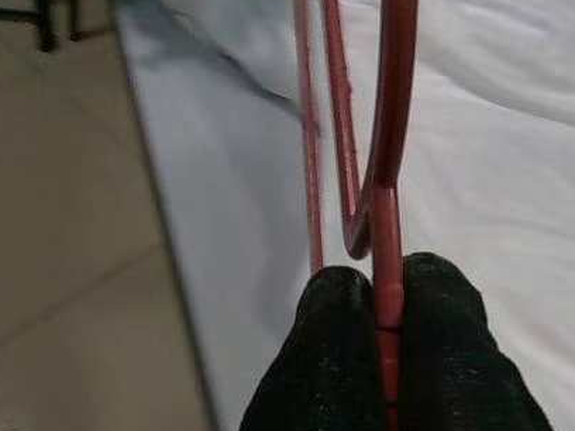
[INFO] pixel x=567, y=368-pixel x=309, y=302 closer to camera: Pixel x=309, y=302
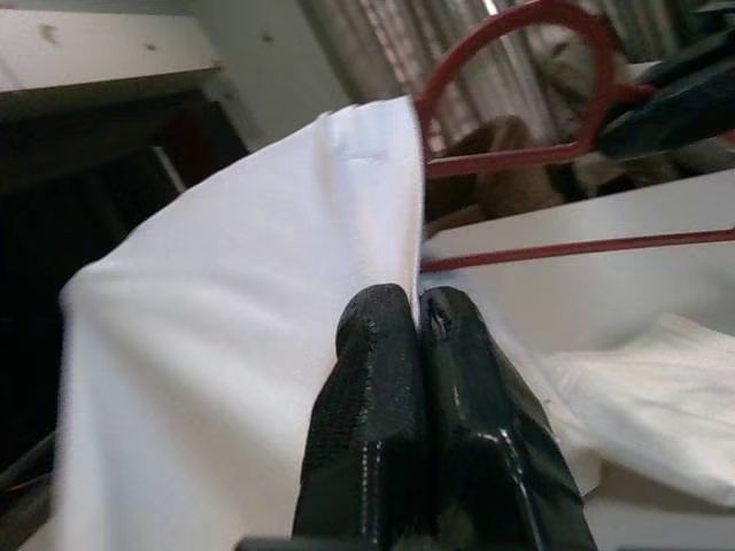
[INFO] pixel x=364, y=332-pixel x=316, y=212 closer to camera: Pixel x=364, y=332
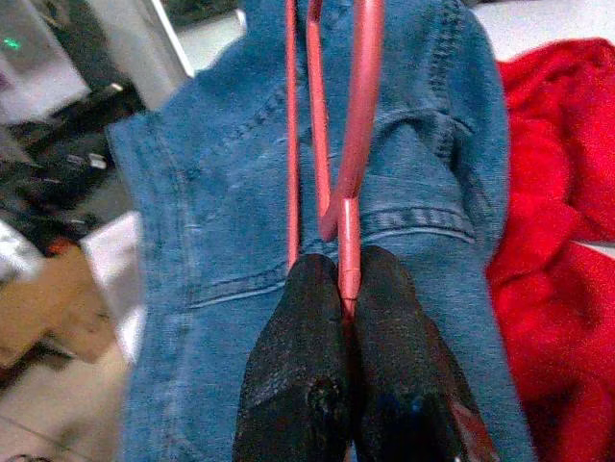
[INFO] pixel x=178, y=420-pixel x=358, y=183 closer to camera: Pixel x=358, y=183
